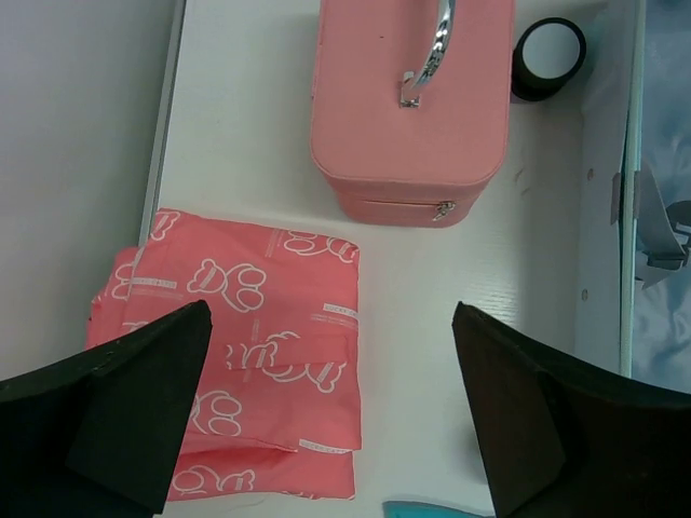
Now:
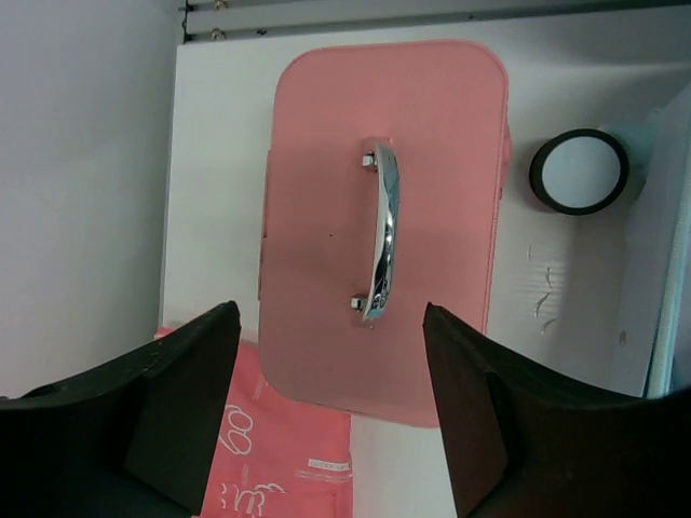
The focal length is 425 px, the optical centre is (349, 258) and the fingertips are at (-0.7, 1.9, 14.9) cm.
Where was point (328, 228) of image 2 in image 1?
[381, 32]
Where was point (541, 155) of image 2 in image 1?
[523, 38]
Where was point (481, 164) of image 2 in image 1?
out of view
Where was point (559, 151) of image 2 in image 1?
[535, 34]
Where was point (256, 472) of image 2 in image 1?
[267, 325]
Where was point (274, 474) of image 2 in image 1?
[288, 322]
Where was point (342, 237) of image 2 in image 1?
[393, 38]
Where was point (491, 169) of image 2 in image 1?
out of view
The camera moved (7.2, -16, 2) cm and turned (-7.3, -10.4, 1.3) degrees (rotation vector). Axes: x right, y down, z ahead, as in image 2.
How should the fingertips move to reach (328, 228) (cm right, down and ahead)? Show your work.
Match in image 1: (381, 32)
Lens distortion: small
Without the rotation = (381, 32) rotated by (7.3, 10.4, -1.3) degrees = (460, -54)
Shift in y = -54 - 228 = -282 px
Pixels from centre = -54 - 258 = -312 px
Depth = (focal length * move down - pixels from centre * move ahead) / shift = (425 * (-16) - (-312) * 2) / (-282) = (-6800 - (-624)) / (-282) = -6176 / (-282) = 21.9 cm
Right of the camera = (x - centre x) * depth / focal length = (328 - 349) * 21.9 / 425 = -1.1 cm
Down from the camera = (y - centre y) * depth / focal length = (228 - 258) * 21.9 / 425 = -1.5 cm
From the fingertips = (right, down, depth) - fingertips = (-1.1, -1.5, 21.9) - (-0.7, 1.9, 14.9) = (-0.4, -3.4, 7.0) cm
Between the fingers? no
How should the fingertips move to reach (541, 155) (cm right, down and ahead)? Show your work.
Match in image 1: (523, 38)
Lens distortion: small
Without the rotation = (523, 38) rotated by (7.3, 10.4, -1.3) degrees = (635, -70)
Shift in y = -70 - 155 = -225 px
Pixels from centre = -70 - 258 = -328 px
Depth = (focal length * move down - pixels from centre * move ahead) / shift = (425 * (-16) - (-328) * 2) / (-225) = (-6800 - (-656)) / (-225) = -6144 / (-225) = 27.3 cm
Right of the camera ~ 12.5 cm
Down from the camera ~ -6.7 cm
From the fingertips = (right, down, depth) - fingertips = (12.5, -6.7, 27.3) - (-0.7, 1.9, 14.9) = (13.2, -8.6, 12.4) cm
Between the fingers? no
